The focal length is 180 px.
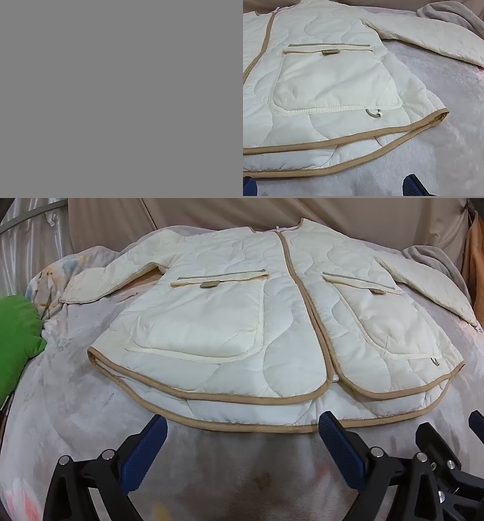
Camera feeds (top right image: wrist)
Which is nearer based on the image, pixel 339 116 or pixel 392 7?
pixel 339 116

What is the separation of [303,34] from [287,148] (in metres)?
0.299

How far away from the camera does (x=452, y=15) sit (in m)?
0.537

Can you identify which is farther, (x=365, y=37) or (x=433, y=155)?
(x=365, y=37)

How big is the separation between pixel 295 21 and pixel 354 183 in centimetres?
40.9

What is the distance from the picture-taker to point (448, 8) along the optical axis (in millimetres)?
547

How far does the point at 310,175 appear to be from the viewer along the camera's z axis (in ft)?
0.434

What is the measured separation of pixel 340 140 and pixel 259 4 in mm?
612

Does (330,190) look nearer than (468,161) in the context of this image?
Yes

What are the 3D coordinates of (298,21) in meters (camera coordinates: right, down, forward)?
(-0.151, -0.199, 0.407)

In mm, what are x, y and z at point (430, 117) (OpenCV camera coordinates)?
(77, 20, 196)

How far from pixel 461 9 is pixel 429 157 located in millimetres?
603

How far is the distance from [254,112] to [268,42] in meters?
0.250

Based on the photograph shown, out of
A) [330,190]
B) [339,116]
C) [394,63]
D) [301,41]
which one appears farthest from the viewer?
[301,41]

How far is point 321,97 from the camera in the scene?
18.5 cm

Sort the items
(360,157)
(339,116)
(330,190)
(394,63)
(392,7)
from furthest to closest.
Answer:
(392,7) > (394,63) > (339,116) > (360,157) > (330,190)

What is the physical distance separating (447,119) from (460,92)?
104mm

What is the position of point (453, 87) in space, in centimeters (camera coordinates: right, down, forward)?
(17.1, -2.6, 31.2)

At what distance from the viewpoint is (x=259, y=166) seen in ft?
0.405

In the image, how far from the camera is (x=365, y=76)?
229mm

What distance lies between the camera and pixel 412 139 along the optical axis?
0.609 ft

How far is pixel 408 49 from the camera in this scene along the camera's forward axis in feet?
1.354

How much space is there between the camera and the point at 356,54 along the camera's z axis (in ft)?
0.934
